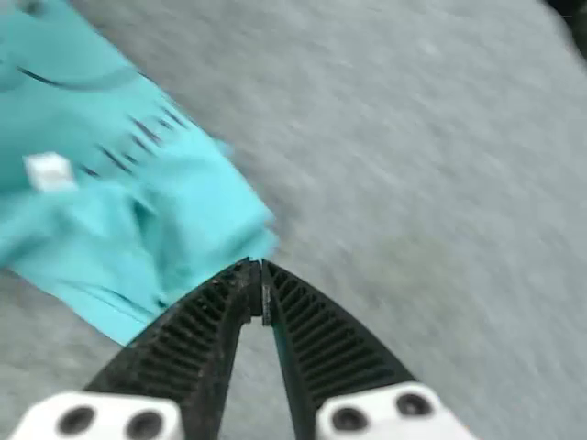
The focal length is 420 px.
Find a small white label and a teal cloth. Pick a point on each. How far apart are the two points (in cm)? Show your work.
Small white label: pixel (49, 171), depth ≈ 20.2 cm
Teal cloth: pixel (160, 213), depth ≈ 21.9 cm
Offset across the image ≈ 5.1 cm
Depth offset = 21.9 - 20.2 = 1.7 cm
Total distance = √(offset across the image² + depth offset²) = √(5.1² + 1.7²) = 5.4 cm
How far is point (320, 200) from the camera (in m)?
0.260
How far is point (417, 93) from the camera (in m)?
0.280
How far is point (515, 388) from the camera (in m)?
0.302
